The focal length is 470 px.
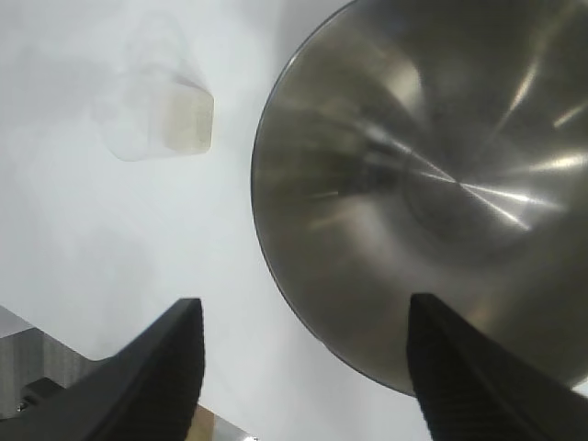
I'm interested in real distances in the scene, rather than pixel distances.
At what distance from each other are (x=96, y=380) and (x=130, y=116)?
405 mm

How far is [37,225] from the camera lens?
520 millimetres

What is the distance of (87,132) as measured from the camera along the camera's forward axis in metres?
0.478

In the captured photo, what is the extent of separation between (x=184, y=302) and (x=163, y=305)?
0.350 meters

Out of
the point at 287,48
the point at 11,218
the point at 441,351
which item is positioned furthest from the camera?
the point at 11,218

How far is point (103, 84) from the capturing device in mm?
464

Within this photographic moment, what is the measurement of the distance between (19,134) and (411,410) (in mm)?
486

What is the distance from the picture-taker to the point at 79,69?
0.478m

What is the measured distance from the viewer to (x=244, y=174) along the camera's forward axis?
391 mm

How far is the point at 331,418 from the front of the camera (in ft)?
1.200

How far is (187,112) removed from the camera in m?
0.417

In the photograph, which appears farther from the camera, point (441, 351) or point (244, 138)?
point (244, 138)

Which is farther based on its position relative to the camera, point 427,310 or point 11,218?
point 11,218

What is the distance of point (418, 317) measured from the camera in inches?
4.39

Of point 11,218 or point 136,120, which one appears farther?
point 11,218

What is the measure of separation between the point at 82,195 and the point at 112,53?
0.475 feet

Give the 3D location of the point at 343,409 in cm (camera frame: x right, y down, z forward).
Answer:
(3.5, 15.2, 36.1)

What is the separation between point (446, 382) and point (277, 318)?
0.295m

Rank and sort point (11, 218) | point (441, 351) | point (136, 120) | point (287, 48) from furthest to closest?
1. point (11, 218)
2. point (136, 120)
3. point (287, 48)
4. point (441, 351)

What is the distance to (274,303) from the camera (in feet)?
1.258

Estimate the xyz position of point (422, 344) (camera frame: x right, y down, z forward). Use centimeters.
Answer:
(2.9, 3.1, 11.0)

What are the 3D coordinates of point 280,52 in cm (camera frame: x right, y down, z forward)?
(-1.3, -12.3, 36.9)

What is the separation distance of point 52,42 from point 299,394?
1.394 ft
